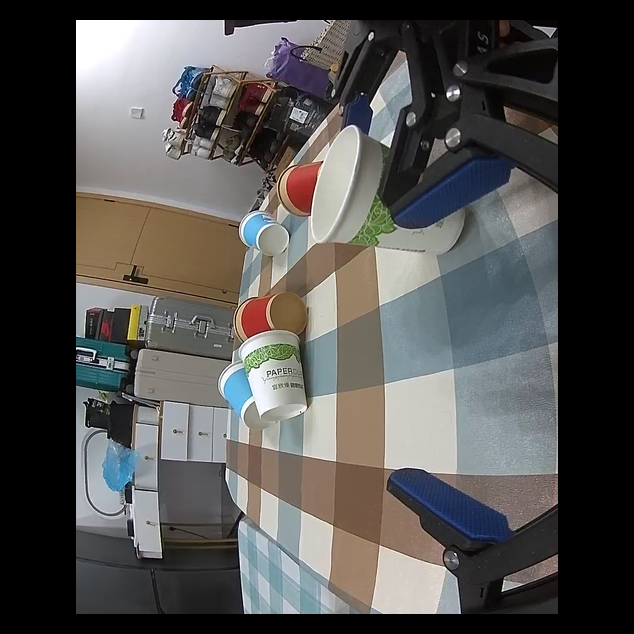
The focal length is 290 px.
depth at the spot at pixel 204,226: 2.56 metres
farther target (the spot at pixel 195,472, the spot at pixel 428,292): The spot at pixel 195,472
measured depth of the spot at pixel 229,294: 2.46 metres
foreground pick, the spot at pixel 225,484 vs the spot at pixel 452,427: The spot at pixel 452,427
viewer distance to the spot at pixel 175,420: 1.46 metres
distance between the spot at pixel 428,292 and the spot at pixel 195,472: 2.11 metres
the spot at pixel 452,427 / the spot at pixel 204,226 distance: 2.84 metres
